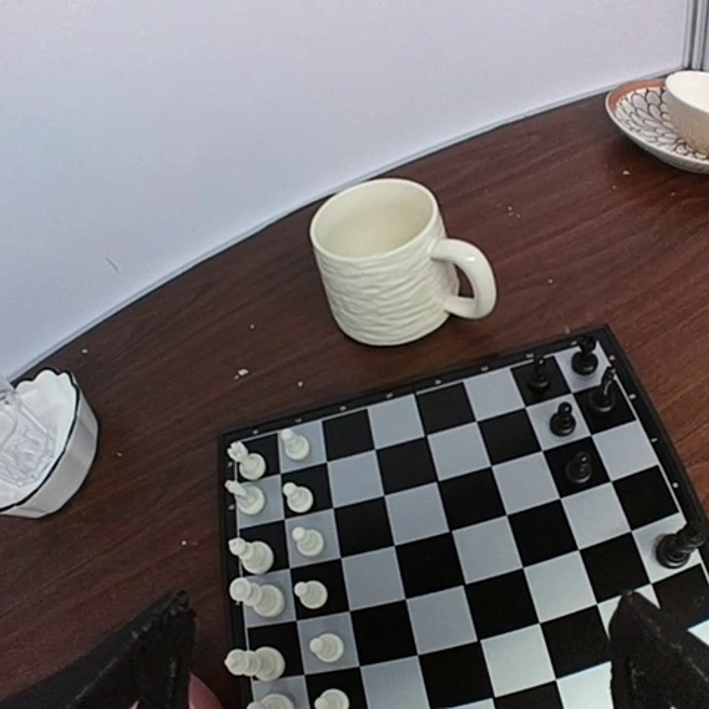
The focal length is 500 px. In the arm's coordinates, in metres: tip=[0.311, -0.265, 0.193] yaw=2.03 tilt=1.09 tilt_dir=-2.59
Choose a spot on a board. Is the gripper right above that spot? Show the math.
Board: pixel (476, 572)
Going straight down, the gripper lands at: (461, 668)
Gap right in the image ≈ 0.010 m
Gap up in the image ≈ 0.052 m
Image right, in the arm's axes = (cos(yaw), sin(yaw)) = (cos(2.03), sin(2.03)) = (-0.443, 0.896)
Image up, in the arm's axes = (-sin(yaw), cos(yaw)) = (-0.896, -0.443)
Move = gap right * image right + gap up * image up = 0.010 * (-0.443, 0.896) + 0.052 * (-0.896, -0.443) = (-0.051, -0.014) m
New position = tip + move = (0.311, -0.265) + (-0.051, -0.014) = (0.260, -0.279) m
Distance to move = sqrt((-0.051)^2 + (-0.014)^2) = 0.053 m
Lined up (within 0.02 m)? 0.053 >= 0.02, so no
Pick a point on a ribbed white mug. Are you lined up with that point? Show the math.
Ribbed white mug: pixel (383, 213)
Going straight down, the gripper lands at: (461, 668)
Gap right in the image ≈ -0.034 m
Gap up in the image ≈ 0.298 m
Image right, in the arm's axes = (cos(yaw), sin(yaw)) = (cos(2.03), sin(2.03)) = (-0.443, 0.896)
Image up, in the arm's axes = (-sin(yaw), cos(yaw)) = (-0.896, -0.443)
Move = gap right * image right + gap up * image up = -0.034 * (-0.443, 0.896) + 0.298 * (-0.896, -0.443) = (-0.252, -0.162) m
New position = tip + move = (0.311, -0.265) + (-0.252, -0.162) = (0.059, -0.427) m
Distance to move = sqrt((-0.252)^2 + (-0.162)^2) = 0.300 m
Lined up (within 0.02 m)? 0.300 >= 0.02, so no
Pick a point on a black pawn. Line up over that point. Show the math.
Black pawn: pixel (675, 547)
Going straight down, the gripper lands at: (461, 668)
Gap right in the image ≈ 0.114 m
Gap up in the image ≈ 0.045 m
Image right, in the arm's axes = (cos(yaw), sin(yaw)) = (cos(2.03), sin(2.03)) = (-0.443, 0.896)
Image up, in the arm's axes = (-sin(yaw), cos(yaw)) = (-0.896, -0.443)
Move = gap right * image right + gap up * image up = 0.114 * (-0.443, 0.896) + 0.045 * (-0.896, -0.443) = (-0.091, 0.082) m
New position = tip + move = (0.311, -0.265) + (-0.091, 0.082) = (0.220, -0.183) m
Distance to move = sqrt((-0.091)^2 + 0.082^2) = 0.122 m
Lined up before moving (within 0.02 m)? 0.122 >= 0.02, so no
